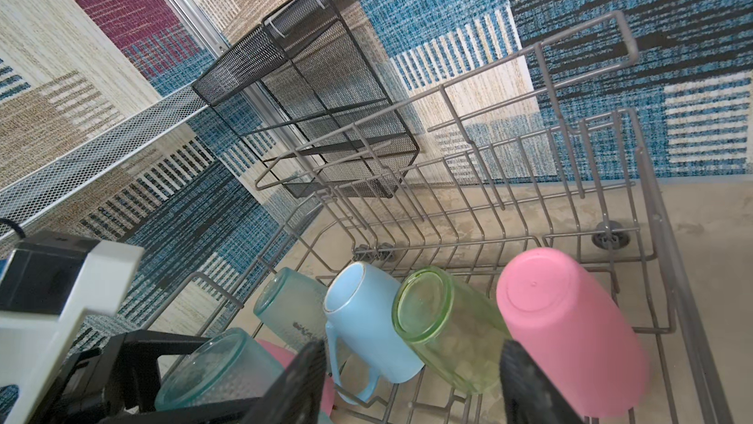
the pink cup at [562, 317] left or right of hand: Right
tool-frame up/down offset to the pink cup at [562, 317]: Down 6.1 centimeters
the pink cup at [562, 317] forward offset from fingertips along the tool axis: 6.9 centimeters
